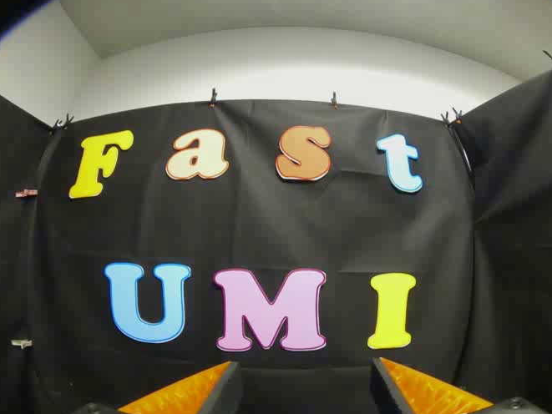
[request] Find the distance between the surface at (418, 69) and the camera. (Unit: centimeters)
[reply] approximately 132.2 centimeters
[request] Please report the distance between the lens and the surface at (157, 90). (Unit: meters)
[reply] approximately 1.234 meters
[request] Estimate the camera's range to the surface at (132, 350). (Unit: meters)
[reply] approximately 0.719 meters
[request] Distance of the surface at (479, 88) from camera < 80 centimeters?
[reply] nope
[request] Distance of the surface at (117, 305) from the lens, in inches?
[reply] approximately 30.7 inches
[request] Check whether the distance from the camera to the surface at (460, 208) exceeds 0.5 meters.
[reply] yep
